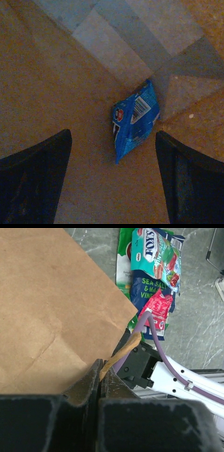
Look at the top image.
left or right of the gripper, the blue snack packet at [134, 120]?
Right, judging by the image.

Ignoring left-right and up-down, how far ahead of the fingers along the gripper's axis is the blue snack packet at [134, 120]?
About 65 mm along the axis.

